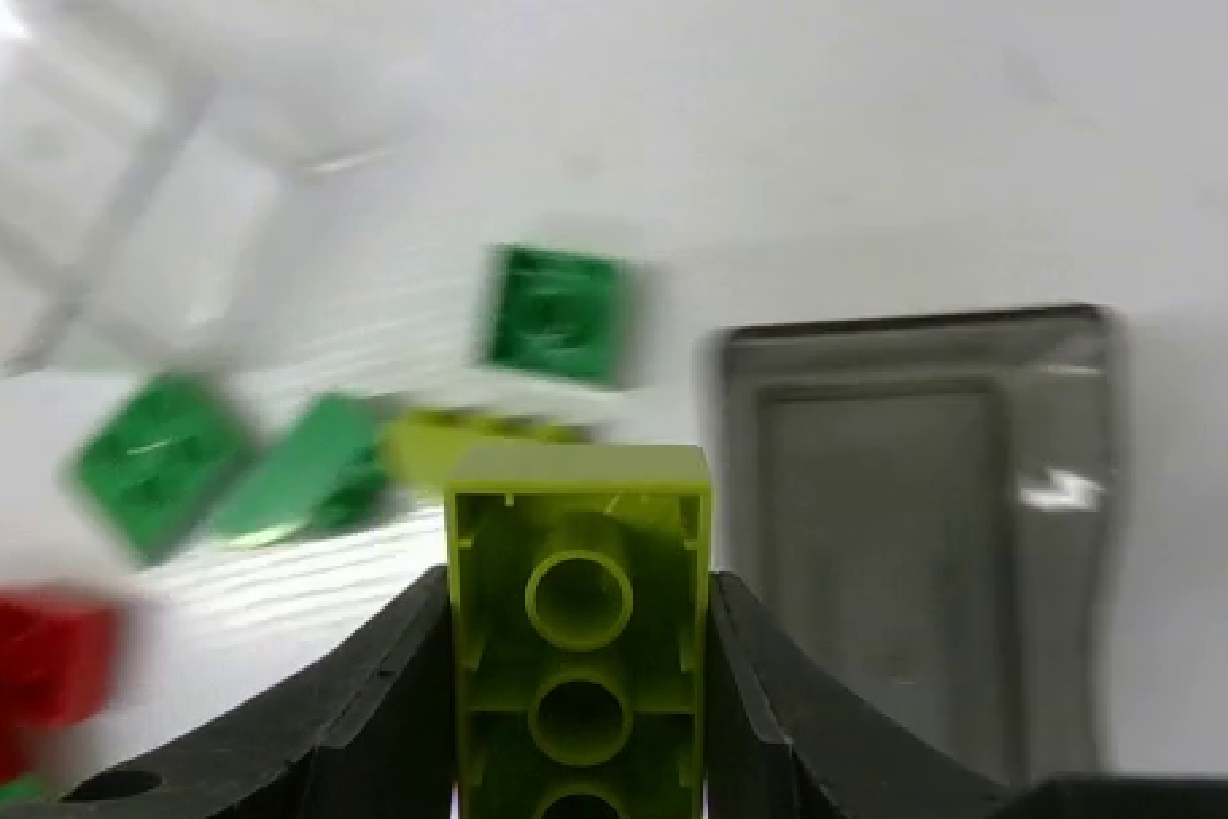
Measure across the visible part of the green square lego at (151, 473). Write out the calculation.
Physical size ≈ 4.2 cm
Edge pixels: (108, 518), (220, 405)
Size in the image = √((220 - 108)² + (518 - 405)²) = 159 px
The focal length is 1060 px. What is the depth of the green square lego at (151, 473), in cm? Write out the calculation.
Depth = focal length · physical size / size in the image = 1060 · 4.2 / 159 = 28.0 cm
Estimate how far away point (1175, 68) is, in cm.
26.6
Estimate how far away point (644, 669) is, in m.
0.134
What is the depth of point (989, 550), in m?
0.269
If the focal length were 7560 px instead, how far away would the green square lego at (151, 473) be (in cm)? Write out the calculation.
Depth = focal length · physical size / size in the image = 7560 · 4.2 / 159 = 199.7 cm
